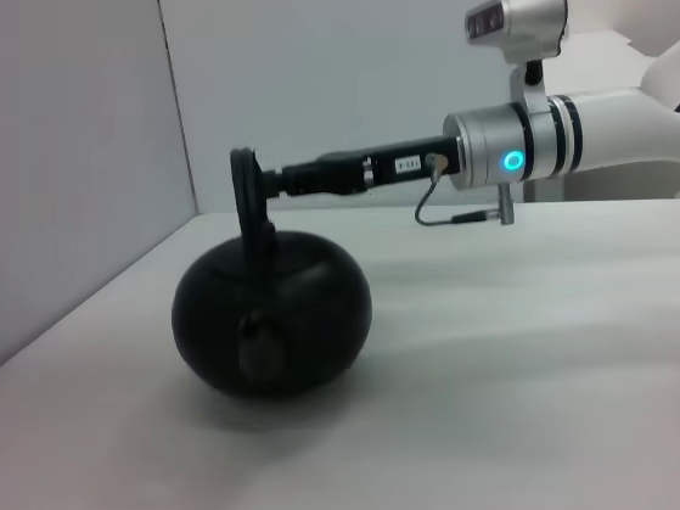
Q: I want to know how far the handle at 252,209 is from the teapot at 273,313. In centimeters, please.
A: 6.9 centimeters.
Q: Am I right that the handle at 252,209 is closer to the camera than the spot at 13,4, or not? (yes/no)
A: Yes.
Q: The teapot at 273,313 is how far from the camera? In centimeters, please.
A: 43.0 centimeters.
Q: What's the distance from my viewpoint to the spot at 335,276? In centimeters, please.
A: 45.6 centimeters.
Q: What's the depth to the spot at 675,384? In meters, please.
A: 0.467 meters.
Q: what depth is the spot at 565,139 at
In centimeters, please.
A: 47.6 centimeters.
